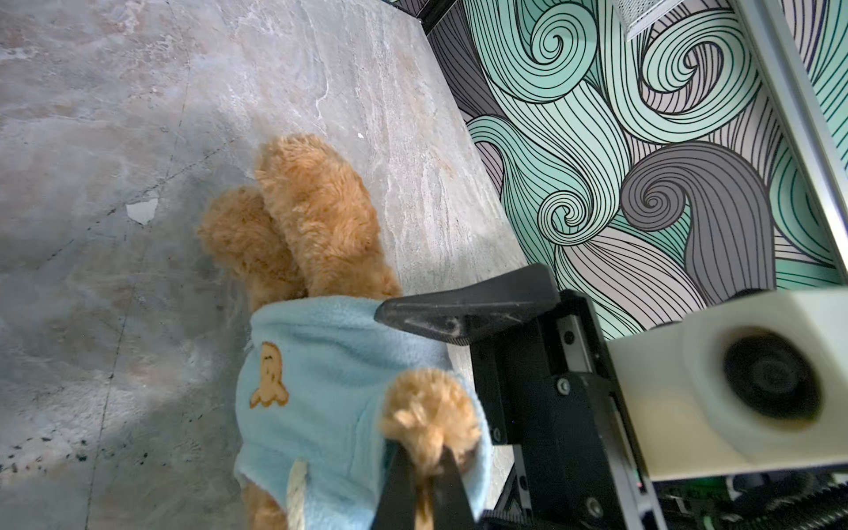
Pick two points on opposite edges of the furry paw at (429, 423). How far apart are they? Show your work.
Actual span ≈ 2.3 cm
Edge pixels: (405, 447), (465, 390)
Span in the image = √((465 − 405)² + (447 − 390)²) = 83 px
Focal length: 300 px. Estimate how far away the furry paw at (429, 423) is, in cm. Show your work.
Distance = focal length × actual span ÷ span in the image = 300 × 2.3 ÷ 83 = 8.3 cm
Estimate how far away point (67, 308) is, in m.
0.170
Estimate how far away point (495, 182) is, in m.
0.703
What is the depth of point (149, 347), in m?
0.188
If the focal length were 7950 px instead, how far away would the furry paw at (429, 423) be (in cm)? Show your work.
Distance = focal length × actual span ÷ span in the image = 7950 × 2.3 ÷ 83 = 220.3 cm
